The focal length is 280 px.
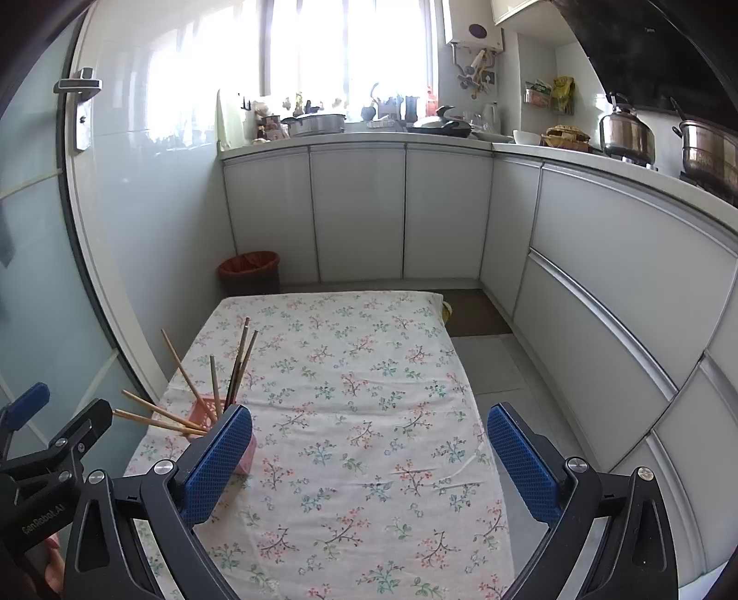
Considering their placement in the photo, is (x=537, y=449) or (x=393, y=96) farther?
(x=393, y=96)

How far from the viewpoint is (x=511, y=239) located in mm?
1003

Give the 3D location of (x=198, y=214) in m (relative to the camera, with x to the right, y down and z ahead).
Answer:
(-0.639, -0.410, 0.858)

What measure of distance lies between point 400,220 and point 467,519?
45.12 inches

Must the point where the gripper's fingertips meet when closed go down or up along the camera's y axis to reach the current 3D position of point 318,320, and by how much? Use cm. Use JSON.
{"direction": "up", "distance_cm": 4.7}

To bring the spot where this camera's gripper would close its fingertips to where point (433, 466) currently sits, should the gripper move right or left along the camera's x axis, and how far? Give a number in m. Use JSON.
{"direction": "right", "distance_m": 0.090}

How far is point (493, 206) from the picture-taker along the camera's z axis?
1.115 m

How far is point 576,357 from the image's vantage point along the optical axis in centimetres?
66.5

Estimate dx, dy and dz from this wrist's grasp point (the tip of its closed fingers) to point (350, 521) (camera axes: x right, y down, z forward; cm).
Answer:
(-2.7, 21.8, 17.5)

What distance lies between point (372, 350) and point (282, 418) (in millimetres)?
237

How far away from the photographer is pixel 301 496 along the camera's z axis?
33.4 centimetres

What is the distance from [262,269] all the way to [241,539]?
0.909 m

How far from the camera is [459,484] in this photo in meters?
0.340

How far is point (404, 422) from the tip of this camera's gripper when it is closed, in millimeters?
340

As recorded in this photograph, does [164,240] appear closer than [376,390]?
No

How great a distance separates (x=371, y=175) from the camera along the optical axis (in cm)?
107.0

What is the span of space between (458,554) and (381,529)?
4.14 inches

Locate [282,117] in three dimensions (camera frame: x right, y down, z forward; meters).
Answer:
(-0.530, -1.249, 1.314)

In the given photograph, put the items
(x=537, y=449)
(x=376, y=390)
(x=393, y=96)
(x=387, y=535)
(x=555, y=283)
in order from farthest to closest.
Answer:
(x=393, y=96)
(x=555, y=283)
(x=376, y=390)
(x=387, y=535)
(x=537, y=449)

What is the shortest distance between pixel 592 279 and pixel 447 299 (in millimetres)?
809

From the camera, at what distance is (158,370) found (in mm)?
516

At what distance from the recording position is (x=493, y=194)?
3.587ft

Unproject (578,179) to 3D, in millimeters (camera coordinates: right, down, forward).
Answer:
(579, -406, 557)

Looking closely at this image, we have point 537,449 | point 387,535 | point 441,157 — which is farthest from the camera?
point 441,157

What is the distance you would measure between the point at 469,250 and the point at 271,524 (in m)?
1.320

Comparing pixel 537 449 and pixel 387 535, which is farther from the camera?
pixel 387 535

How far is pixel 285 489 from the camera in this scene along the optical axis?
340 millimetres
